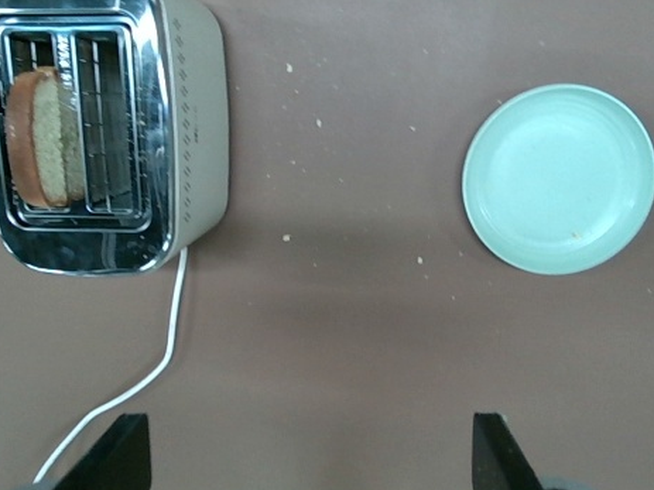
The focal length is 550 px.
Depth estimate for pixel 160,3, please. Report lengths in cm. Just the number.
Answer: 40.5
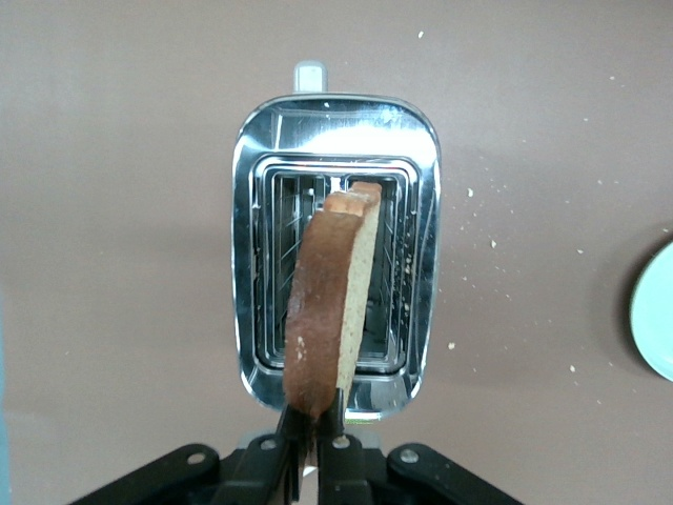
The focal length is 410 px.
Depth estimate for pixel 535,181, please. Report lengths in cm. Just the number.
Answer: 45.5
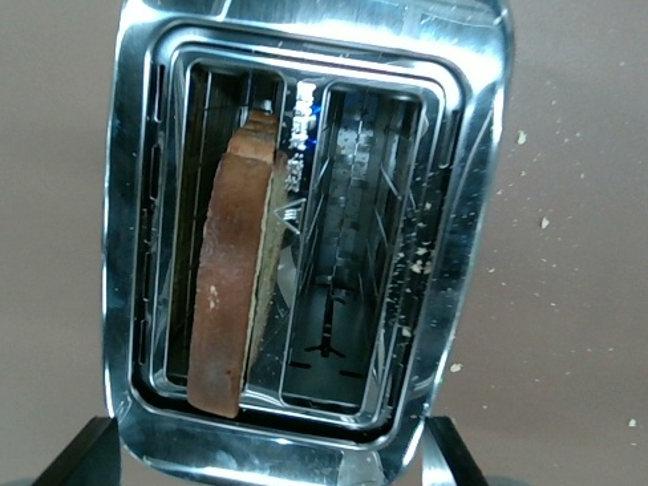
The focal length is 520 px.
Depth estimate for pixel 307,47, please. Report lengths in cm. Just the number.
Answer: 18.2
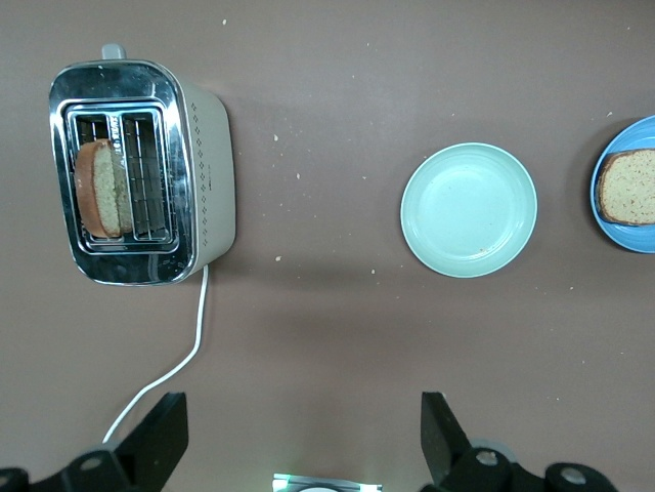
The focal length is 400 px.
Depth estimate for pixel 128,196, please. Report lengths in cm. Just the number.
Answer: 45.0
